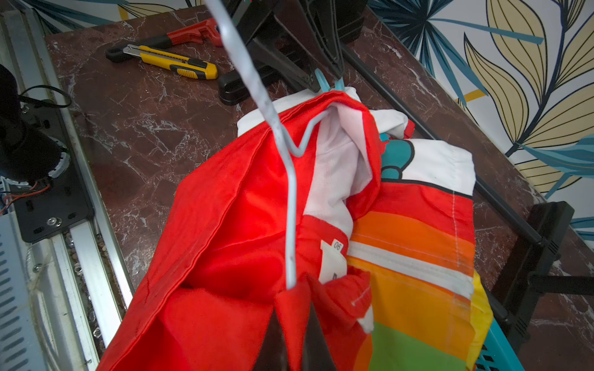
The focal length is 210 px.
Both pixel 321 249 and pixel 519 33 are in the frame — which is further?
pixel 519 33

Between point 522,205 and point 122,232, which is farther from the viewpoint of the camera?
point 522,205

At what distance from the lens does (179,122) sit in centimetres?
35.7

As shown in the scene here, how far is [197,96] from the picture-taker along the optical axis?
15.03 inches

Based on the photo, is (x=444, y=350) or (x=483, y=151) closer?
(x=444, y=350)

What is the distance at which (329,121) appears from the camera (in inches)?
6.99

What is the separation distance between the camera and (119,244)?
0.919ft

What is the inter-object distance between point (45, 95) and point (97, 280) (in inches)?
11.75

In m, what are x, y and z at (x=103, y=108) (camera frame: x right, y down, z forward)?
(-0.310, -0.114, 0.344)

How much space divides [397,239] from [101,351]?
34.5cm

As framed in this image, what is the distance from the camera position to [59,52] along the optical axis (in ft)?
1.200

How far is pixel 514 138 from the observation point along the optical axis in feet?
1.540

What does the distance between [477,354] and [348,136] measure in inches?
9.56

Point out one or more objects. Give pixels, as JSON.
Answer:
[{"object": "red-hooded rainbow jacket", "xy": [225, 256]}]

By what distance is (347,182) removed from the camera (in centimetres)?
18.0

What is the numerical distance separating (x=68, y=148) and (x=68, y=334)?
0.749 feet

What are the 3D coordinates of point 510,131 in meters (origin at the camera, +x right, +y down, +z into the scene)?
(0.495, -0.107, 0.471)

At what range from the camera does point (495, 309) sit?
302 mm
